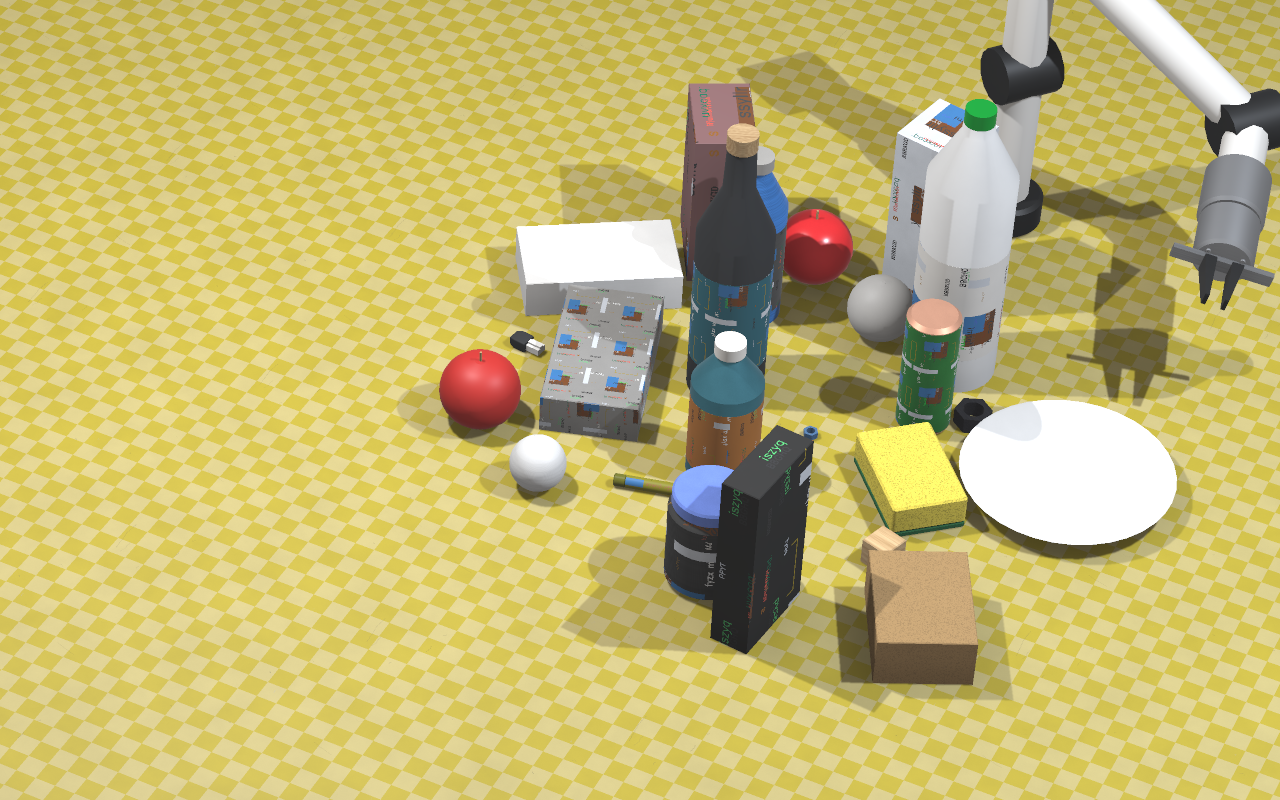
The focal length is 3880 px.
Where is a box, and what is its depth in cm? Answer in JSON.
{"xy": [597, 261], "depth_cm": 384.7}
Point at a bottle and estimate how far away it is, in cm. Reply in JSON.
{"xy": [724, 405], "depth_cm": 359.0}
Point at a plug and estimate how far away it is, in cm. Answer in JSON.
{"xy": [526, 343], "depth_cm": 379.6}
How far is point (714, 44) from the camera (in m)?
4.208
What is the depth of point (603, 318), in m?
3.781
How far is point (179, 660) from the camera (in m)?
3.458
